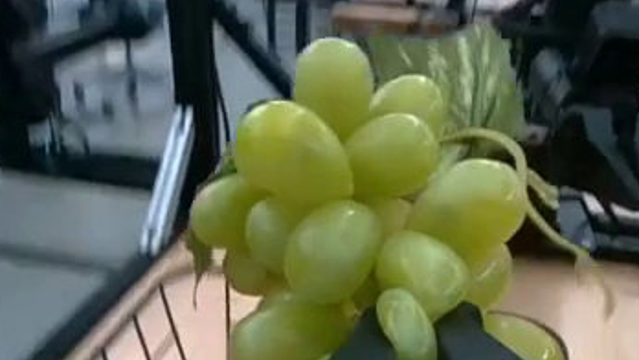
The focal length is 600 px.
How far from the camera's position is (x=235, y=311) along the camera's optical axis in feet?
1.68

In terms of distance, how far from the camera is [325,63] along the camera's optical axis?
119mm

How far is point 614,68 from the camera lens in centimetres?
40.8

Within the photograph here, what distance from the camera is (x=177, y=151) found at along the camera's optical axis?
64.0 cm

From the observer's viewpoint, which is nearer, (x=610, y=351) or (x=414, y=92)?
(x=414, y=92)

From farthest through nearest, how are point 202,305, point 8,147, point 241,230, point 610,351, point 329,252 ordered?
1. point 8,147
2. point 202,305
3. point 610,351
4. point 241,230
5. point 329,252

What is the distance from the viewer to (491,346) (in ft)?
0.28

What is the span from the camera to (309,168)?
11.2 cm

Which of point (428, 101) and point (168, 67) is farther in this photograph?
point (168, 67)

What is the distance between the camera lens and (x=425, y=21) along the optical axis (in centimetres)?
188.2

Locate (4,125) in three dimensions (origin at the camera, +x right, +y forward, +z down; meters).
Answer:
(-0.372, 0.732, -0.062)

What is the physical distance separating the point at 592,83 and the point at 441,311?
1.223 ft

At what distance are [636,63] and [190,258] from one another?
42.7 cm

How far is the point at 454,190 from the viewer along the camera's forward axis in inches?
4.22

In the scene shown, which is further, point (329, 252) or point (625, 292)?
point (625, 292)

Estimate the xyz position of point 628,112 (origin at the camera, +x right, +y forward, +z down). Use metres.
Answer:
(0.212, 0.400, -0.046)

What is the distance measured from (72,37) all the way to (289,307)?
0.80 meters

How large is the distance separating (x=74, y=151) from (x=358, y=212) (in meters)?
0.76

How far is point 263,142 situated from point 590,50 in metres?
0.37

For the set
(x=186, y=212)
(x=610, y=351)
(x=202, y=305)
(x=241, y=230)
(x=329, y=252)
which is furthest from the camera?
(x=186, y=212)

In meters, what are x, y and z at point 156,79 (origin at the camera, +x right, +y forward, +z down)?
(-0.213, 0.813, -0.130)

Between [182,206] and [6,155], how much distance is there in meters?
0.25

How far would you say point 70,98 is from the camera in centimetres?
80.5
